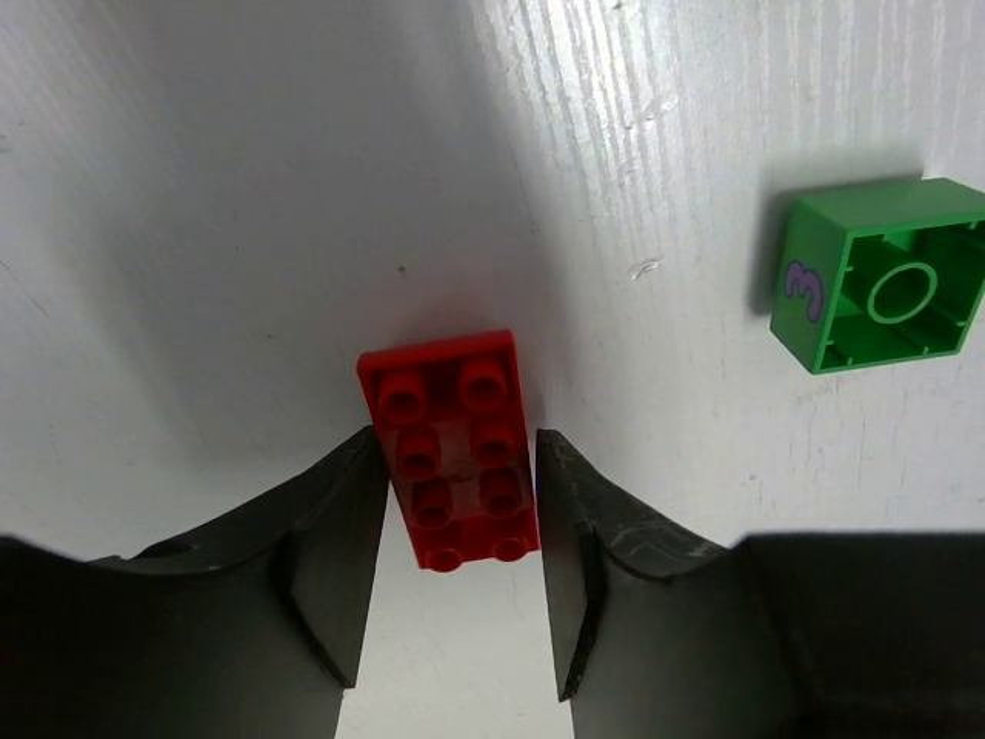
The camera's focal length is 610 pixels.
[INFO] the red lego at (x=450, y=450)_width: 32 millimeters.
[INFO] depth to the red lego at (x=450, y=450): 135 millimeters.
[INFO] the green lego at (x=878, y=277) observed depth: 114 millimeters.
